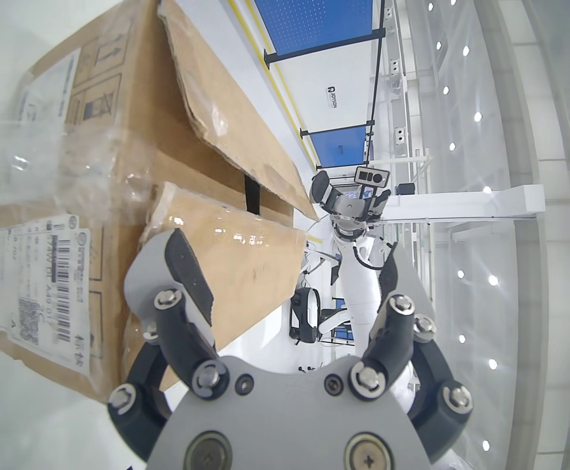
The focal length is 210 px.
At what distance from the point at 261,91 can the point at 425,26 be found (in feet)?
18.564

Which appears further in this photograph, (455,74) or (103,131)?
(455,74)

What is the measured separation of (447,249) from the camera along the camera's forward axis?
5993 mm

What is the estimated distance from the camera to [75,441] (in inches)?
7.34

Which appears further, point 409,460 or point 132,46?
point 132,46

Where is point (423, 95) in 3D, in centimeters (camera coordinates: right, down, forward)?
(334.0, -351.2, 510.7)

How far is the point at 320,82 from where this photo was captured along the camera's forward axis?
243.2cm

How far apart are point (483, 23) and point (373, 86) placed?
13.279ft

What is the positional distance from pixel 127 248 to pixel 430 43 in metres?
7.458

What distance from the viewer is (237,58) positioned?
168.2cm

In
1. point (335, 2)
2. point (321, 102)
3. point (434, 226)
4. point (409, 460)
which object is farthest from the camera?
point (434, 226)

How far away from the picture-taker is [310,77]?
2.377m

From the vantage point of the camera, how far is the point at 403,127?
17.019 ft

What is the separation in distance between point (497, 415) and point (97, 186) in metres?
6.752

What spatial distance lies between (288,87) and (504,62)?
14.671ft

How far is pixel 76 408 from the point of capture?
0.192m

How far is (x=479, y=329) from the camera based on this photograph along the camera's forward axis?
452.0cm

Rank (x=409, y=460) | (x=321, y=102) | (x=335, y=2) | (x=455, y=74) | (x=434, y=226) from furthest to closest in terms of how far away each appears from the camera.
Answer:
(x=434, y=226)
(x=455, y=74)
(x=321, y=102)
(x=335, y=2)
(x=409, y=460)

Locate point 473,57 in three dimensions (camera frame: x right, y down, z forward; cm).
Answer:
(388.7, -377.9, 403.6)

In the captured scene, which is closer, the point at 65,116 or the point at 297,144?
the point at 65,116

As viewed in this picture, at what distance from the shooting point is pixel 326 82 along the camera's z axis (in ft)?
7.949

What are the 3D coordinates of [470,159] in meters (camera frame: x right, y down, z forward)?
(4.220, -1.777, 4.765)

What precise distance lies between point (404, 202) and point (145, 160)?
244.77 inches
